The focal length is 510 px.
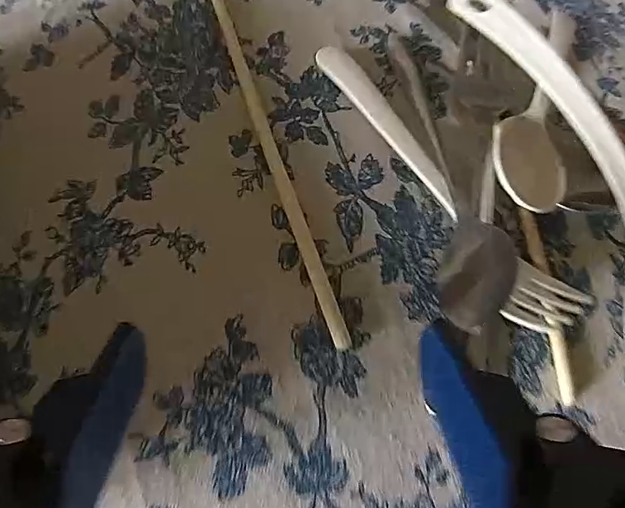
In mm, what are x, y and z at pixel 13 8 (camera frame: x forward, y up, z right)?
(215, 129, -161)

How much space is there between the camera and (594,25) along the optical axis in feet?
0.78

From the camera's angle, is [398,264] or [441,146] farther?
[441,146]

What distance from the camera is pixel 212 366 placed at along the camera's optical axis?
6.03 inches

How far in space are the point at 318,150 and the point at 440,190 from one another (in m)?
0.05

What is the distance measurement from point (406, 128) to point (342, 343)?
0.09 metres

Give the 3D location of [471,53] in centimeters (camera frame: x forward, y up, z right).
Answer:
(21.6, 9.2, 7.6)

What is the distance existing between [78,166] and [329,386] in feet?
0.40

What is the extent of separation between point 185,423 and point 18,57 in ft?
0.61

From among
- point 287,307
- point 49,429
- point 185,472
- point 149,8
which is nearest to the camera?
point 49,429

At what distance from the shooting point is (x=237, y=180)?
181 mm

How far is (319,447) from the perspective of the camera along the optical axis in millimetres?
146

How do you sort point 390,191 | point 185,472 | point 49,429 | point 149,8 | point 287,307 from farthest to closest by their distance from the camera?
point 149,8, point 390,191, point 287,307, point 185,472, point 49,429

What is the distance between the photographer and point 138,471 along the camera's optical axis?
138mm

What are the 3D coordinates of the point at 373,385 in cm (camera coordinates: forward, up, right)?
(15.4, -4.1, 1.9)

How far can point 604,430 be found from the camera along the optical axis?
5.92 inches

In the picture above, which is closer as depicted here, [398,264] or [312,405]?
[312,405]

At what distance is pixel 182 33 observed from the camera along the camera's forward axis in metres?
0.21

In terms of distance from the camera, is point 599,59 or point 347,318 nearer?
point 347,318

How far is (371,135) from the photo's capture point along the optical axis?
7.59 inches

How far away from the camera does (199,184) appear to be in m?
0.18

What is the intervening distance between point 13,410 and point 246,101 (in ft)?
0.47

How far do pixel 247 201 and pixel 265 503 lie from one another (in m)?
0.10
